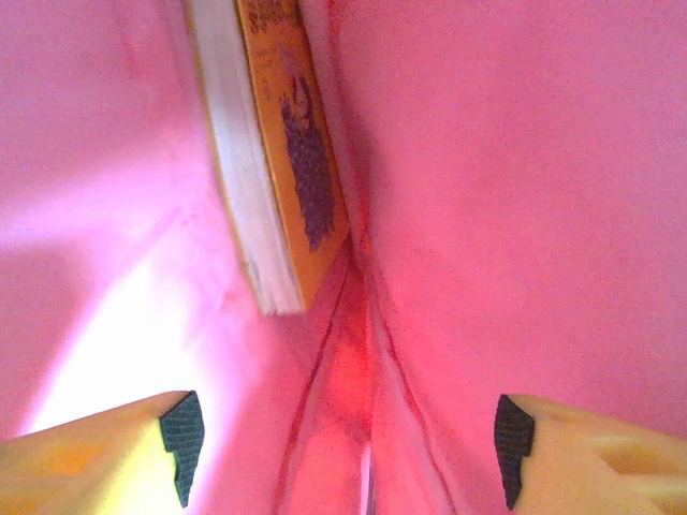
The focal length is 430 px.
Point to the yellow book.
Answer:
(281,161)

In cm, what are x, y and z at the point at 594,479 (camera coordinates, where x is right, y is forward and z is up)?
(3.6, 6.0, -3.1)

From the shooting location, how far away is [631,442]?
70mm

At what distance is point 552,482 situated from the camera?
0.232ft

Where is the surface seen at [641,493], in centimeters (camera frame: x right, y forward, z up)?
(4.0, 5.7, -3.1)

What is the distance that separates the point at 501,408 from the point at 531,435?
1.4cm

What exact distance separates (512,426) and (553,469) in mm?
15

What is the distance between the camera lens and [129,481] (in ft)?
0.211

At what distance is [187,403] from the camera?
0.086m

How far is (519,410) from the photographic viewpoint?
0.082 metres

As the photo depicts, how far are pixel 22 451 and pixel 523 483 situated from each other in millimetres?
88

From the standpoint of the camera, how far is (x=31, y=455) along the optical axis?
6.5 cm

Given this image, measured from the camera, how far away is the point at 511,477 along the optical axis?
8.7 centimetres

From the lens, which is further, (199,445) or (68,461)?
(199,445)

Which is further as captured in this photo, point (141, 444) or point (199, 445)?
point (199, 445)

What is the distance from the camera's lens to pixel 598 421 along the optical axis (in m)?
0.077

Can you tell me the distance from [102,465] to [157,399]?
0.024 metres
